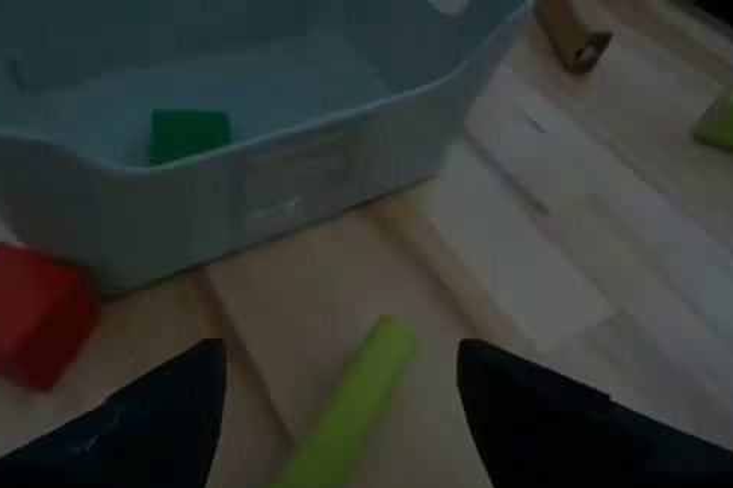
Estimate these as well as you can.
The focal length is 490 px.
If a caption for this image read 'the red cube at [17, 315] is on the right, the small green cube at [189, 130] is on the left', would the caption contain an error? -> yes
For the red cube at [17, 315] to come early in a sideways sweep across the picture, which side should the sweep start on, left or right? -> left
